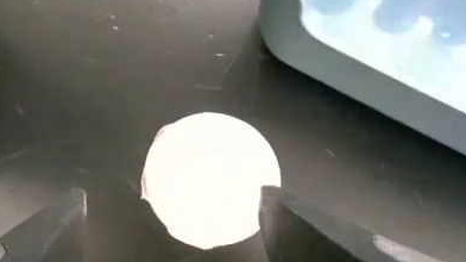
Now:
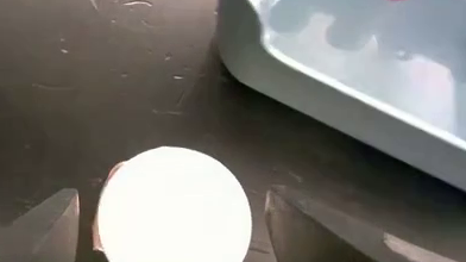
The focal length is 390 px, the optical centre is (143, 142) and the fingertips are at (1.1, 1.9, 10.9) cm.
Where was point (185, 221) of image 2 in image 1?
[220, 176]
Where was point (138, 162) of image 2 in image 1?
[181, 124]
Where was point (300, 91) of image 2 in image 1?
[338, 69]
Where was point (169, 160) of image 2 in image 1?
[209, 127]
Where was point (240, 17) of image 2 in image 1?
out of view
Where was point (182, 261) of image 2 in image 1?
[216, 212]
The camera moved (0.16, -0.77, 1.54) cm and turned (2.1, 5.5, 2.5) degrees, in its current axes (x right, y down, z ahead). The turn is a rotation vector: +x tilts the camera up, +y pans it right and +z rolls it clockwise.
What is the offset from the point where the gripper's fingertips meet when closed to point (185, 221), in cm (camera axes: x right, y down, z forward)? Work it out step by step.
Match in image 1: (220, 176)
Lens distortion: small
Corrected for the turn = (220, 176) rotated by (-2.1, -5.5, -2.5) degrees = (184, 187)
Shift in y = 187 - 221 = -34 px
Pixels from centre = 187 - 142 = 45 px
Depth = (focal length × move down - pixels from centre × move ahead) / shift = (390 × (-0.77) - 45 × 1.54) / (-34) = (-300.3 - 69.3) / (-34) = -369.6 / (-34) = 10.9 cm
Right of the camera = (x - centre x) × depth / focal length = (185 - 143) × 10.9 / 390 = 1.2 cm
Down from the camera = (y - centre y) × depth / focal length = (221 - 142) × 10.9 / 390 = 2.2 cm
From the fingertips = (right, down, depth) - fingertips = (1.2, 2.2, 10.9) - (1.1, 1.9, 10.9) = (0.1, 0.3, 0.0) cm
Between the fingers? yes
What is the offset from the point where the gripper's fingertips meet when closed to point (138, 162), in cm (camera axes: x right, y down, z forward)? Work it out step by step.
Match in image 1: (181, 124)
Lens distortion: small
Corrected for the turn = (181, 124) rotated by (-2.1, -5.5, -2.5) degrees = (143, 138)
Shift in y = 138 - 162 = -24 px
Pixels from centre = 138 - 142 = -4 px
Depth = (focal length × move down - pixels from centre × move ahead) / shift = (390 × (-0.77) - (-4) × 1.54) / (-24) = (-300.3 - (-6.16)) / (-24) = -294.14 / (-24) = 12.3 cm
Right of the camera = (x - centre x) × depth / focal length = (138 - 143) × 12.3 / 390 = -0.2 cm
Down from the camera = (y - centre y) × depth / focal length = (162 - 142) × 12.3 / 390 = 0.6 cm
From the fingertips = (right, down, depth) - fingertips = (-0.2, 0.6, 12.3) - (1.1, 1.9, 10.9) = (-1.3, -1.3, 1.4) cm
Between the fingers? no
